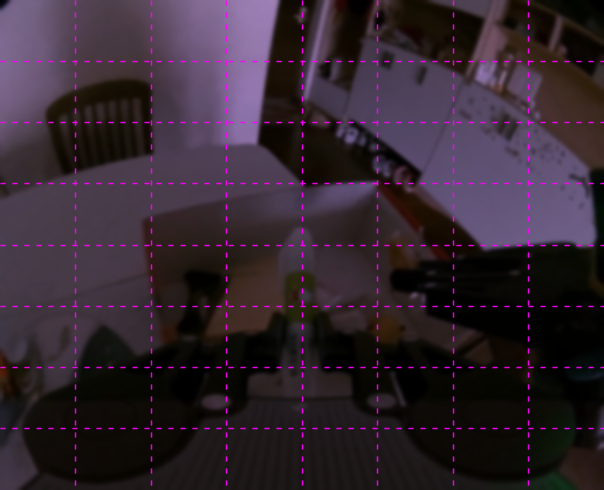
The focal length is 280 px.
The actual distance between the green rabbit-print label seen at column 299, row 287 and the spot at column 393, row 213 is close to 0.212 m.
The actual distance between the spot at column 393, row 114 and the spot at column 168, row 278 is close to 2.134 m.
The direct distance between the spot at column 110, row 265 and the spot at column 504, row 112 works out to 1.854 m.
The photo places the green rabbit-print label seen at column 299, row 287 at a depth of 0.162 m.
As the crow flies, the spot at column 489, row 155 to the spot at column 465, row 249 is 1.385 m.
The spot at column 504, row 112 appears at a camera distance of 1.164 m.
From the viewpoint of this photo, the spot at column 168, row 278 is 0.299 m away.
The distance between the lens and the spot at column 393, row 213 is 0.328 m.
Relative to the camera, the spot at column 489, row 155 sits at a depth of 1.356 m.
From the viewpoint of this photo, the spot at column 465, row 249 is 0.432 m away.
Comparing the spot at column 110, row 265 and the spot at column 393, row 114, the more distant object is the spot at column 393, row 114.
